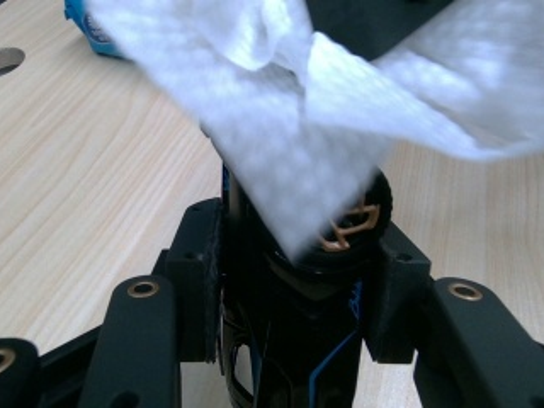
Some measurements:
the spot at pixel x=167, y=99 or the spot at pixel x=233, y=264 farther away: the spot at pixel x=167, y=99
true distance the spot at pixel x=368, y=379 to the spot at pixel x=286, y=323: 107 millimeters
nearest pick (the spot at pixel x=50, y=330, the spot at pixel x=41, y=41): the spot at pixel x=50, y=330
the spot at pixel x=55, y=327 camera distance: 178 millimeters
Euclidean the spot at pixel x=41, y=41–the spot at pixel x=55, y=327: 293 millimeters
